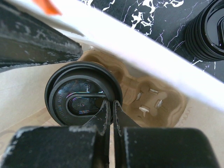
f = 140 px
dist the takeout coffee at <84, 94> to pixel <82, 156>? I need it in cm. Leave out the unit. -> 11.2
the depth at the brown cup tray at <150, 105>? I need it in cm. Leave out the unit. -> 26.4
Judging from the image, how far is pixel <128, 95> from the brown cup tray at <150, 105>? I need it in cm. Leave out the unit. -> 4.7
Is the takeout coffee at <84, 94> set back farther from the camera than pixel <87, 135>? Write 1 for yes and 0 for no. -> 1
For this photo, is pixel <191, 48> or pixel <82, 156> closer to the camera? -> pixel <82, 156>
